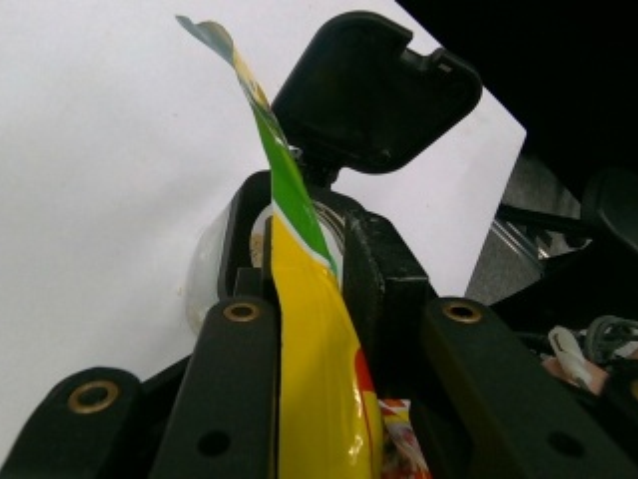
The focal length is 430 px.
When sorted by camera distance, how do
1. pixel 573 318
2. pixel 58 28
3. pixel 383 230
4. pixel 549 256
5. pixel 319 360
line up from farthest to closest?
pixel 549 256 → pixel 573 318 → pixel 58 28 → pixel 383 230 → pixel 319 360

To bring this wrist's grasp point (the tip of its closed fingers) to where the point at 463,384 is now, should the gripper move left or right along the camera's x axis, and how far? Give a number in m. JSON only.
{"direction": "right", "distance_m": 0.020}

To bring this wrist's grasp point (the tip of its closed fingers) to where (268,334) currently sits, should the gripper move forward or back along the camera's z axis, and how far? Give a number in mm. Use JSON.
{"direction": "back", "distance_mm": 42}

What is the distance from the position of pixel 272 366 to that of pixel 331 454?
0.71 inches

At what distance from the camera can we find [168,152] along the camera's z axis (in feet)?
0.891

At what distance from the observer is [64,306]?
217mm

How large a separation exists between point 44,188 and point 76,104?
2.30 inches

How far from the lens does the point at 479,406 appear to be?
0.058m

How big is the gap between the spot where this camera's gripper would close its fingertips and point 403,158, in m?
0.118

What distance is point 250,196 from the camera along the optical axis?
19.9 cm

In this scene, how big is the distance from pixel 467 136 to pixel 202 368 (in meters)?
0.412

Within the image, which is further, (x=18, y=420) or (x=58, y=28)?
(x=58, y=28)

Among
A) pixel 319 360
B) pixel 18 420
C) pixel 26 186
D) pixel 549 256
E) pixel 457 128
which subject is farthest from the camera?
pixel 549 256

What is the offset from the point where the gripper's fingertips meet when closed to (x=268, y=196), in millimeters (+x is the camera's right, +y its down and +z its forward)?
(-24, -22, 91)

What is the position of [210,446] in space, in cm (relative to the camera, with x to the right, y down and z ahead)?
(-1.3, 2.5, 5.1)

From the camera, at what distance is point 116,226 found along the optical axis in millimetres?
242

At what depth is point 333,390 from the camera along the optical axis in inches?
2.90

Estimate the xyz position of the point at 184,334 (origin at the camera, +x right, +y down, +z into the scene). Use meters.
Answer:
(-0.078, 0.055, 0.244)

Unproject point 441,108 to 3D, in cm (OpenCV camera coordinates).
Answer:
(5.1, -5.5, 18.6)

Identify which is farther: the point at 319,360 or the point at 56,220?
the point at 56,220

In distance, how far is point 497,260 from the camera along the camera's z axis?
1418 mm

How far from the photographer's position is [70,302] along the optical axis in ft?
0.720

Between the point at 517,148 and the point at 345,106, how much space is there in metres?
0.330

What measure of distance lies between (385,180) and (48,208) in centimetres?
24.2

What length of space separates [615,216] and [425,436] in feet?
1.244

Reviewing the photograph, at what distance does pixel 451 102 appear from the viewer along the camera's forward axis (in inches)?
7.19

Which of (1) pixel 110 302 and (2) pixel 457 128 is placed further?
(2) pixel 457 128
